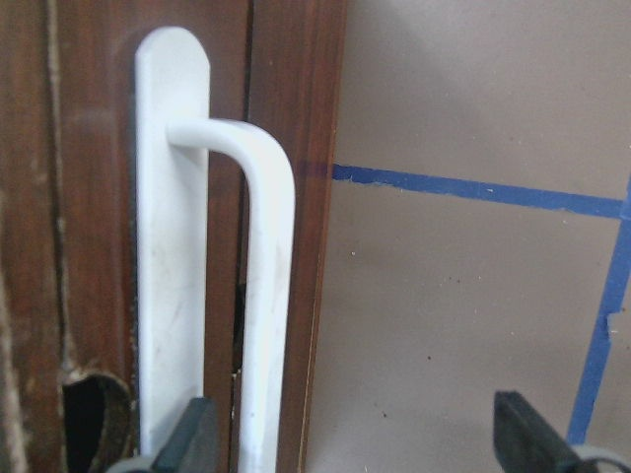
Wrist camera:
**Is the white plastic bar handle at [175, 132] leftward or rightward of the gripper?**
Left.

